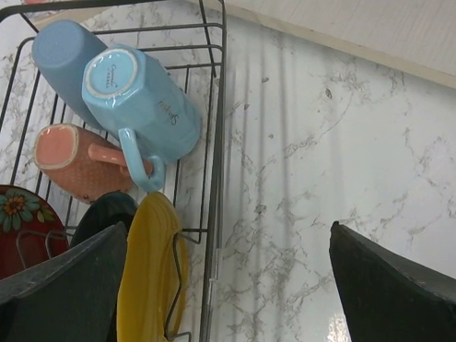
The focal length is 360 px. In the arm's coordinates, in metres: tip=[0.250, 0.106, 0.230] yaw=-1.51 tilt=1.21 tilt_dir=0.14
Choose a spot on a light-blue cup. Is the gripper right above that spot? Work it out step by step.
Light-blue cup: pixel (129, 92)
Going straight down, the gripper lands at: (272, 276)
Error right in the picture ≈ -0.095 m
Error up in the picture ≈ 0.131 m
Picture right, in the arm's axes = (cos(yaw), sin(yaw)) = (cos(-1.51), sin(-1.51)) = (0.061, -0.998)
Picture up, in the arm's axes = (-sin(yaw), cos(yaw)) = (0.998, 0.061)
Move = error right × picture right + error up × picture up = -0.095 × (0.061, -0.998) + 0.131 × (0.998, 0.061) = (0.125, 0.103) m
Target = tip + move = (0.250, 0.106) + (0.125, 0.103) = (0.375, 0.209) m
Distance to move = √(0.125² + 0.103²) = 0.162 m
Lined up (within 0.02 m)? 0.162 ≥ 0.02, so no
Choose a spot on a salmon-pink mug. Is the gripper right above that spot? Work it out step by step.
Salmon-pink mug: pixel (78, 159)
Going straight down, the gripper lands at: (272, 276)
Error right in the picture ≈ -0.152 m
Error up in the picture ≈ 0.090 m
Picture right, in the arm's axes = (cos(yaw), sin(yaw)) = (cos(-1.51), sin(-1.51)) = (0.061, -0.998)
Picture up, in the arm's axes = (-sin(yaw), cos(yaw)) = (0.998, 0.061)
Move = error right × picture right + error up × picture up = -0.152 × (0.061, -0.998) + 0.090 × (0.998, 0.061) = (0.081, 0.157) m
Target = tip + move = (0.250, 0.106) + (0.081, 0.157) = (0.331, 0.263) m
Distance to move = √(0.081² + 0.157²) = 0.177 m
Lined up (within 0.02 m)? 0.177 ≥ 0.02, so no
